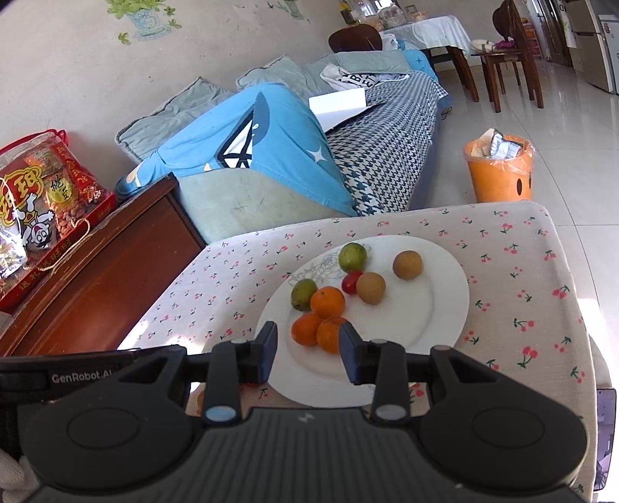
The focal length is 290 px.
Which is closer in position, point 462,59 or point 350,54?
point 350,54

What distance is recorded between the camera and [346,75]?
1391 millimetres

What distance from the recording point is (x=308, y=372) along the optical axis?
22.1 centimetres

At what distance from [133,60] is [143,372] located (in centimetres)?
115.5

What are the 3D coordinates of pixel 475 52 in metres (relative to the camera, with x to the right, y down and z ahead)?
(1.160, -1.393, 1.406)

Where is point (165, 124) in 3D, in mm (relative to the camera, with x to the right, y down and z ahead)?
(-421, -380, 721)

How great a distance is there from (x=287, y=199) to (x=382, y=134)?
0.377 m

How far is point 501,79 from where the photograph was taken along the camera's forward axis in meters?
1.719

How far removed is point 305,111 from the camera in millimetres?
358

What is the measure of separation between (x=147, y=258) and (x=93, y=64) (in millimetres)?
801

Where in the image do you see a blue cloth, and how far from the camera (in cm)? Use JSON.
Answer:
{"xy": [271, 136], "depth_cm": 36.5}

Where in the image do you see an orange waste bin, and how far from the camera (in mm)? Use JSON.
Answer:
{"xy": [500, 174], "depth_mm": 553}

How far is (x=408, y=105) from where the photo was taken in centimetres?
90.0

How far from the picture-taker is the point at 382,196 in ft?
1.819

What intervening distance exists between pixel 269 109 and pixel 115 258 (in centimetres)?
34.4

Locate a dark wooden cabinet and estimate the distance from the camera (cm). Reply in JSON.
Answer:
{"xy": [96, 278], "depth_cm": 37.7}

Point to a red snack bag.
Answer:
(45,201)

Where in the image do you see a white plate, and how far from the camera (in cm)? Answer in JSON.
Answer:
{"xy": [426, 313], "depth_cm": 22.0}

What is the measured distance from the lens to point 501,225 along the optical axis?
26.3 cm

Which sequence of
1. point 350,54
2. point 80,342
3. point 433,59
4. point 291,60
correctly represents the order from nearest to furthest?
point 80,342 < point 291,60 < point 350,54 < point 433,59

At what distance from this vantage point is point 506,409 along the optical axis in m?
0.048

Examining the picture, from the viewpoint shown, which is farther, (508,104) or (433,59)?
(433,59)

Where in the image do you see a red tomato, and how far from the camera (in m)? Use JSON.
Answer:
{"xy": [351, 281], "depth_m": 0.273}
